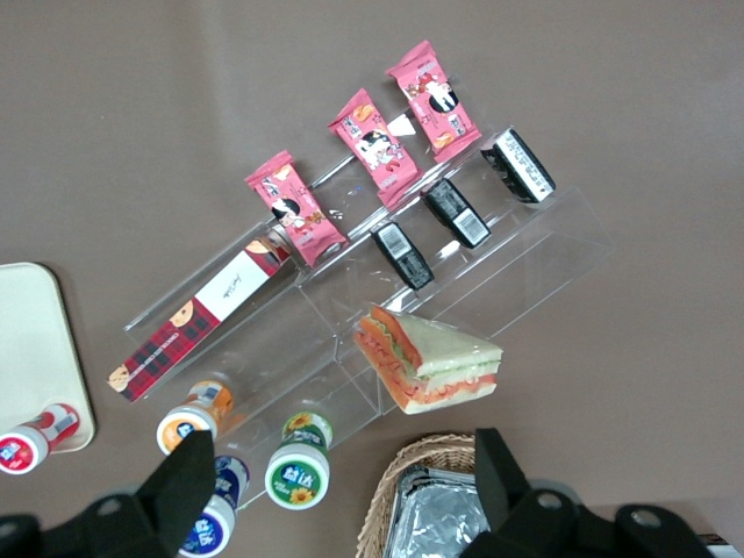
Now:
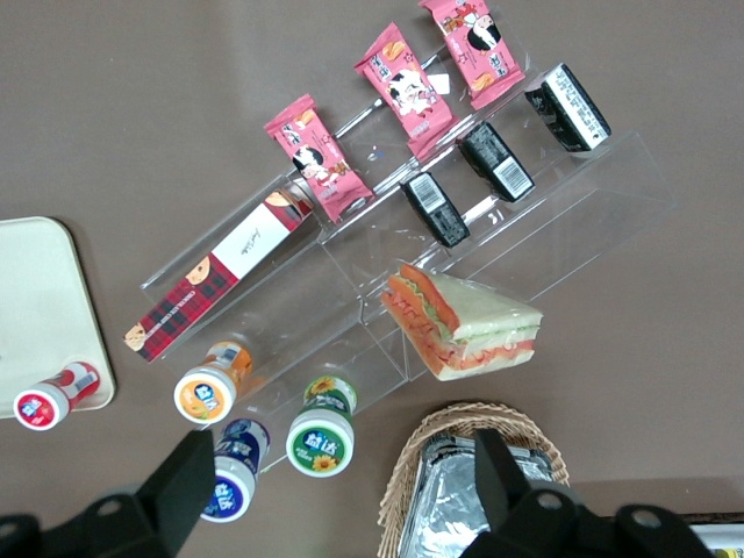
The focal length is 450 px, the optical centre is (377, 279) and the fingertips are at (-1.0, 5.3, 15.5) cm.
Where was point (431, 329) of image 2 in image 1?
[398, 367]
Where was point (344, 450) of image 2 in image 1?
[320, 483]
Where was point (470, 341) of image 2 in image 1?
[433, 377]
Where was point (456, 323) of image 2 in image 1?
[419, 361]
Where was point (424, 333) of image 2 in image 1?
[392, 370]
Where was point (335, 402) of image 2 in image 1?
[311, 437]
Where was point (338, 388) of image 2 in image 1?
[315, 424]
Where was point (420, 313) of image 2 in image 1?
[388, 352]
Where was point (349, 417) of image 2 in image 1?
[325, 451]
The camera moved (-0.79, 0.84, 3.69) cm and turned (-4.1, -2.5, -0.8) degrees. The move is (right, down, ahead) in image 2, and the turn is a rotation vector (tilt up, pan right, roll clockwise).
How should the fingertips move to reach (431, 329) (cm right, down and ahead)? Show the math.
Same point in image 1: (398, 367)
Lens distortion: small
With the camera's turn undone = (398, 367) rotated by (4.1, 2.5, 0.8) degrees = (416, 335)
Parallax in x = 416 − 431 = -15 px
Pixels from centre = 416 − 377 = 39 px
Depth = (focal length × move right − pixels from centre × move ahead) / parallax = (450 × (-0.79) − 39 × 3.69) / (-15) = (-355.5 − 143.91) / (-15) = -499.41 / (-15) = 33.3 cm
Right of the camera = (x − centre x) × depth / focal length = (431 − 377) × 33.3 / 450 = 4.0 cm
Down from the camera = (y − centre y) × depth / focal length = (329 − 279) × 33.3 / 450 = 3.7 cm
From the fingertips = (right, down, depth) − fingertips = (4.0, 3.7, 33.3) − (-1.0, 5.3, 15.5) = (5.0, -1.6, 17.8) cm
Between the fingers? no
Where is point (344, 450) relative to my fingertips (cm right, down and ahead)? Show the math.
Same point in image 1: (320, 483)
Lens distortion: small
With the camera's turn undone = (320, 483) rotated by (4.1, 2.5, 0.8) degrees = (339, 444)
Parallax in y = 444 − 450 = -6 px, too small to triangulate
Estimated depth ≈ 36.2 cm
Right of the camera = (x − centre x) × depth / focal length = (344 − 377) × 36.2 / 450 = -2.7 cm
Down from the camera = (y − centre y) × depth / focal length = (450 − 279) × 36.2 / 450 = 13.8 cm
From the fingertips = (right, down, depth) − fingertips = (-2.7, 13.8, 36.2) − (-1.0, 5.3, 15.5) = (-1.7, 8.5, 20.7) cm
Between the fingers? no
